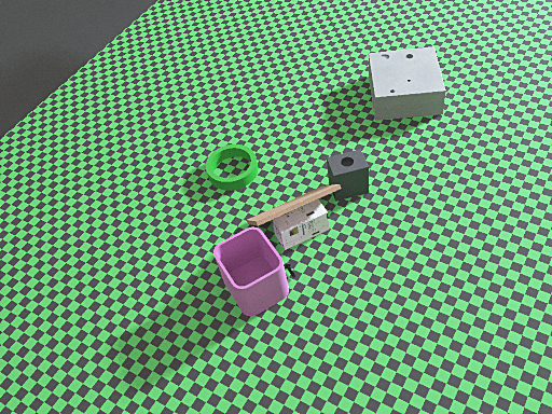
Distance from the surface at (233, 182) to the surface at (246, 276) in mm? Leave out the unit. 194
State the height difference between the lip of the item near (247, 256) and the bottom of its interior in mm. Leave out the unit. 77
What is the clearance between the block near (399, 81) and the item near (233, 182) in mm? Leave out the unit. 246
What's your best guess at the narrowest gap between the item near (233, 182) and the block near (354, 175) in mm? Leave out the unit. 137
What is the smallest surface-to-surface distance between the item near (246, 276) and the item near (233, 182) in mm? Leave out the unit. 157
